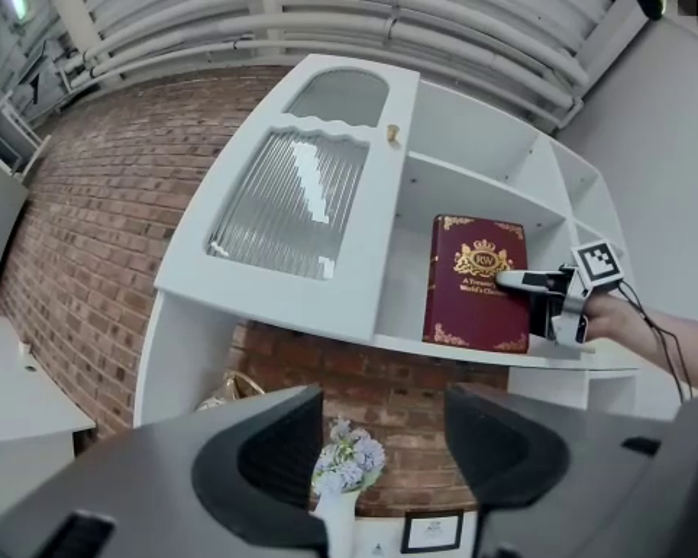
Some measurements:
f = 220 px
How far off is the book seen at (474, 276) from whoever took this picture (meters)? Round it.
0.31
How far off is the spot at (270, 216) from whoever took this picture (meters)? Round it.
0.30
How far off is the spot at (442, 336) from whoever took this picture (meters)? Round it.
0.29
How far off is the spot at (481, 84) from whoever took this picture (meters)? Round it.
0.76
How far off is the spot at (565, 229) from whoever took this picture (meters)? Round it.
0.33
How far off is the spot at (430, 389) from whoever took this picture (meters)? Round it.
0.52
